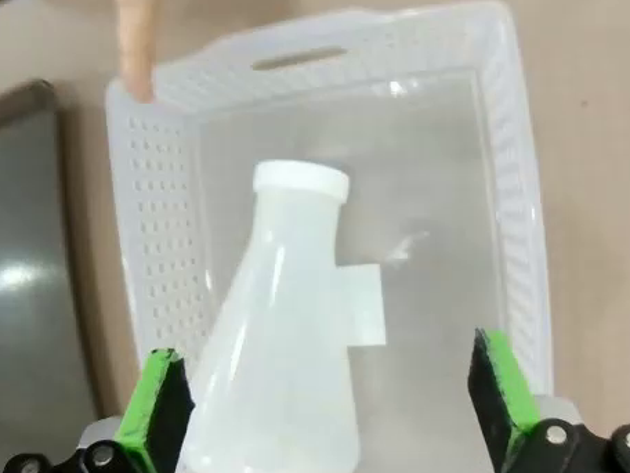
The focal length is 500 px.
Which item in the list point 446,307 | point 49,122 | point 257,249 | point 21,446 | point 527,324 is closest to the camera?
point 527,324

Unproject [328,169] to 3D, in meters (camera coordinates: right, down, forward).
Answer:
(0.007, -0.035, 0.262)

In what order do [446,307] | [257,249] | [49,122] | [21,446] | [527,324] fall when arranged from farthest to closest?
[21,446], [49,122], [446,307], [257,249], [527,324]

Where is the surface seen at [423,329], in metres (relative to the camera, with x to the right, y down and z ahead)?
(0.067, 0.057, 0.300)

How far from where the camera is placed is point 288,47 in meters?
0.237

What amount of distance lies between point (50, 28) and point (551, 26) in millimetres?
379

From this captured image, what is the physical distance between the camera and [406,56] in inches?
10.21

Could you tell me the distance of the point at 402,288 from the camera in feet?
0.988

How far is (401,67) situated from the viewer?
0.906 feet

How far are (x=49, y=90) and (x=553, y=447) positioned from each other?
36.9 centimetres

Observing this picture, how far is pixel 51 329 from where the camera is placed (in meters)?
0.360

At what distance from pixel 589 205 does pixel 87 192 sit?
0.346 meters

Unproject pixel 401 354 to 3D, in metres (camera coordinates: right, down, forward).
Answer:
(0.054, 0.074, 0.304)

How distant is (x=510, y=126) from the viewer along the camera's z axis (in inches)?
8.71

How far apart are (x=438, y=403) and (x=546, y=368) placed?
10.3cm

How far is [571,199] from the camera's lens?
0.274 meters

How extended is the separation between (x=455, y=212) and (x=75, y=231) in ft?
0.902

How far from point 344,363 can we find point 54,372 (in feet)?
0.832

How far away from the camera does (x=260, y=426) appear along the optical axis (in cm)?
24.6

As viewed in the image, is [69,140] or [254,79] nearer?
[254,79]

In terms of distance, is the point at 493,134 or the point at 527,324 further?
the point at 493,134

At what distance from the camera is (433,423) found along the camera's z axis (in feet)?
0.991
